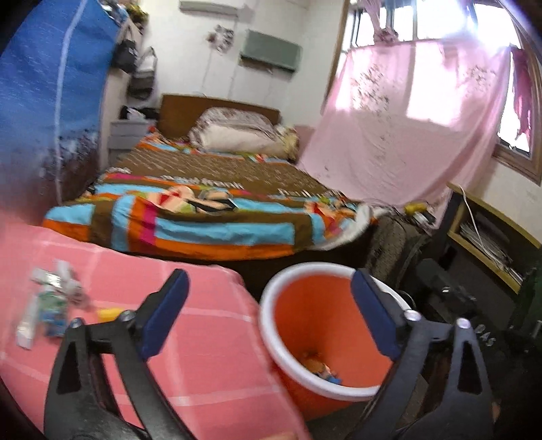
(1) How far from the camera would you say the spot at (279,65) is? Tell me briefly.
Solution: Roughly 2.03 m from the viewpoint.
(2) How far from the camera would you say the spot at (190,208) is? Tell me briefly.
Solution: Roughly 0.57 m from the viewpoint.
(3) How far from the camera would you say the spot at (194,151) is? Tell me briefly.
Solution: Roughly 1.66 m from the viewpoint.
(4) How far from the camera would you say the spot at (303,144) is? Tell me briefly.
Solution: Roughly 1.95 m from the viewpoint.
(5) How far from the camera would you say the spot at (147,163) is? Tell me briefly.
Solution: Roughly 1.05 m from the viewpoint.
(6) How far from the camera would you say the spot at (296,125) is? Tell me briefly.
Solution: Roughly 2.10 m from the viewpoint.
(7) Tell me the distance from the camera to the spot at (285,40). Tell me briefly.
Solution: Roughly 1.89 m.
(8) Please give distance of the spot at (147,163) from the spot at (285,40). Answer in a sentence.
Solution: They're about 2.25 m apart.
